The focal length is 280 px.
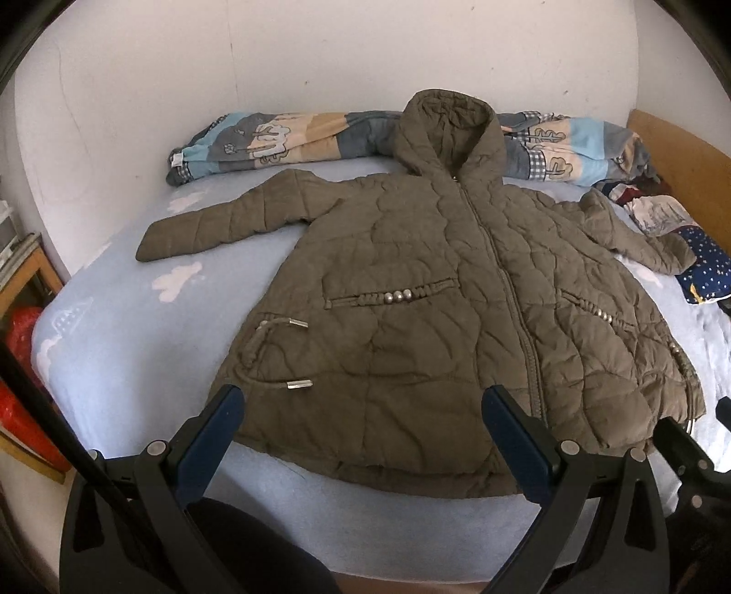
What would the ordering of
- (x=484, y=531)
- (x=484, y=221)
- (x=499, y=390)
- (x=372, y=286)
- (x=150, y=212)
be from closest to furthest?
(x=499, y=390) < (x=484, y=531) < (x=372, y=286) < (x=484, y=221) < (x=150, y=212)

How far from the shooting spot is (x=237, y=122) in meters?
0.79

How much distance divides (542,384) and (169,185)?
112.9cm

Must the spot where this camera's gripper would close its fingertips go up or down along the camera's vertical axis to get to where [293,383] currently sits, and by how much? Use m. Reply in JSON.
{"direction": "down", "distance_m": 0.023}

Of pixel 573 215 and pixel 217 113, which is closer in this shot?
pixel 573 215

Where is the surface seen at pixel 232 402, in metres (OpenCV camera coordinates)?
(-0.049, 0.036, 0.093)

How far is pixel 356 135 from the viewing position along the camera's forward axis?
688 mm

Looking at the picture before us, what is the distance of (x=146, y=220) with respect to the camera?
0.59 m

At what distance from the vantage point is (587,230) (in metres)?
0.36

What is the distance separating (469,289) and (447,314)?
45 millimetres

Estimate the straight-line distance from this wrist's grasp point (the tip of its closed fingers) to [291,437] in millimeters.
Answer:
89

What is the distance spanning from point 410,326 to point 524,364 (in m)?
0.10

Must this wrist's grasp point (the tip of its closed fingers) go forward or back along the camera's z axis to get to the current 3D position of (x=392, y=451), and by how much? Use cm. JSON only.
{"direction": "forward", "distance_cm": 3.6}

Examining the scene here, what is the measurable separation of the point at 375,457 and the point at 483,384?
94 millimetres

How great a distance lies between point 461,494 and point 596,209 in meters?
0.54

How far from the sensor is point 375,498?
17.6 cm

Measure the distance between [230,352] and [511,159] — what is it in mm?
774

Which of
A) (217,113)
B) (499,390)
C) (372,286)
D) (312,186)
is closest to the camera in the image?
(499,390)

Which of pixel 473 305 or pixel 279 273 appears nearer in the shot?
pixel 473 305

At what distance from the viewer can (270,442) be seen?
0.18 metres

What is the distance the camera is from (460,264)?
300 mm

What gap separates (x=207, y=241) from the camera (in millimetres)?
421

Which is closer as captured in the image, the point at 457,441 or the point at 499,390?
the point at 499,390

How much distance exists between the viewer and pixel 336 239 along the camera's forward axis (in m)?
0.35

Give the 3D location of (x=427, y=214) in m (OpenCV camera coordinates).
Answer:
(0.094, -0.133, 0.390)

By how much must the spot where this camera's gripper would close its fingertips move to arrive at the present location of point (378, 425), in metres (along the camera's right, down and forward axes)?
(0.010, 0.045, 0.046)

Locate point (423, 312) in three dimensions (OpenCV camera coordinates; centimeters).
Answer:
(5.3, 0.6, 24.9)
